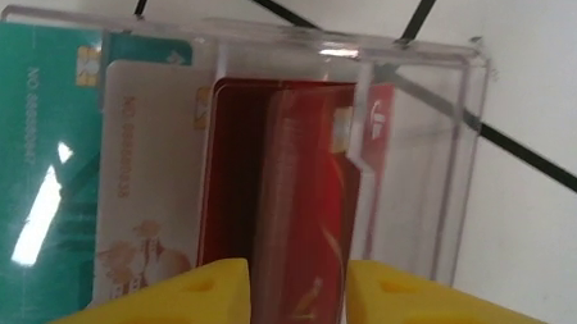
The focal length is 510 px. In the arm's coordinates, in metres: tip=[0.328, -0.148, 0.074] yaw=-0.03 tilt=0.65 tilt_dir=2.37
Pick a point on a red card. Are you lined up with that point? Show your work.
Red card: at (312, 223)
Spot straight below the gripper: (356, 240)
Offset right in the image: about -0.009 m
Offset up in the image: about 0.004 m
Image right, in the arm's axes = (cos(yaw), sin(yaw)) = (cos(-0.03), sin(-0.03)) = (1.000, -0.030)
Image up, in the arm's axes = (-sin(yaw), cos(yaw)) = (0.030, 1.000)
Move = offset right * image right + offset up * image up = -0.009 * (1.000, -0.030) + 0.004 * (0.030, 1.000) = (-0.009, 0.004) m
Target = tip + move = (0.328, -0.148) + (-0.009, 0.004) = (0.319, -0.144) m
Distance to move = sqrt((-0.009)^2 + 0.004^2) = 0.010 m
Lined up (within 0.02 m)? 0.010 < 0.02, so yes
